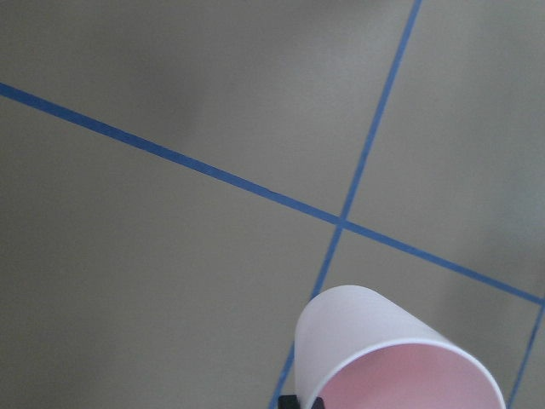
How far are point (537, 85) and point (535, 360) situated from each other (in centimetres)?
41.3

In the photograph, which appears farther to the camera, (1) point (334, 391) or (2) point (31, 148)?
(2) point (31, 148)

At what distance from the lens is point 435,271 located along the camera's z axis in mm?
518

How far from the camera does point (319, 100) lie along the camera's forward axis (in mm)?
438

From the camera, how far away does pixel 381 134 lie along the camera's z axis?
0.470m

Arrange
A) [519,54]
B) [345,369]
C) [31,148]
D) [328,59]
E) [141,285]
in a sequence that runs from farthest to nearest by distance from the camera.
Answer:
[519,54] > [328,59] > [141,285] > [31,148] > [345,369]

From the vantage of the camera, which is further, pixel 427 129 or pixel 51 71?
pixel 427 129

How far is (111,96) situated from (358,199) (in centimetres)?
28.4

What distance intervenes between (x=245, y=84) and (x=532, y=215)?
46.3cm

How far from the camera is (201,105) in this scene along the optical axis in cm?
39.1

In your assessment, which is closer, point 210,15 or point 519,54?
point 210,15

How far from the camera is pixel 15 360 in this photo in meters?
0.347

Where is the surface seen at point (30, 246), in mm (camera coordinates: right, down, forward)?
(-212, 35, 346)

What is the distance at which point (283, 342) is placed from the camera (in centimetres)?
44.4

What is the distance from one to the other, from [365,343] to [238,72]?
1.058ft

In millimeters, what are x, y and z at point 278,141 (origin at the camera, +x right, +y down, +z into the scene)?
(5, -70, 424)

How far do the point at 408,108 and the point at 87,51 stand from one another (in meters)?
0.355

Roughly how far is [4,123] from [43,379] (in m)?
0.228

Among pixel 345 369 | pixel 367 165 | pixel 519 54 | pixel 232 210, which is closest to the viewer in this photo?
pixel 345 369

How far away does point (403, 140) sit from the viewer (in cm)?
48.3

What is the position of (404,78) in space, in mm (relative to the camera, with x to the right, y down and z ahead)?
(159, -154, 477)

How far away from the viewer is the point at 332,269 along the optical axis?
1.509ft

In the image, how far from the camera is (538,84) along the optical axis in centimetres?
56.2
